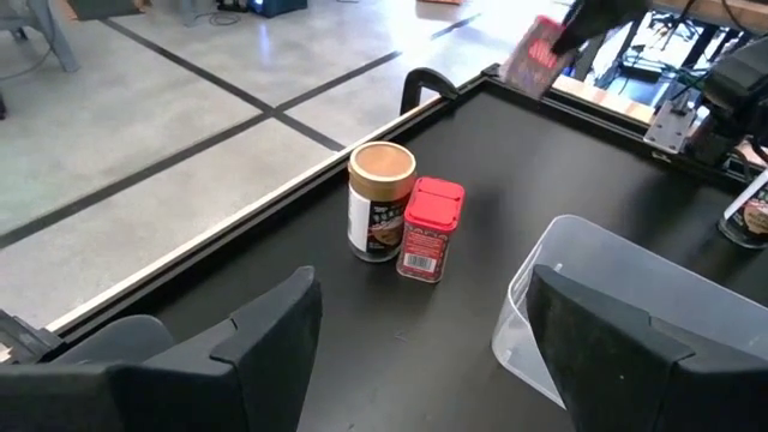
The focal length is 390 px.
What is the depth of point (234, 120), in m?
2.089
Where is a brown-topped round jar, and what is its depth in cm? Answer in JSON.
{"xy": [381, 198], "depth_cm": 37.1}
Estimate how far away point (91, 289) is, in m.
1.262
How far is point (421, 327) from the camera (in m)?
0.381
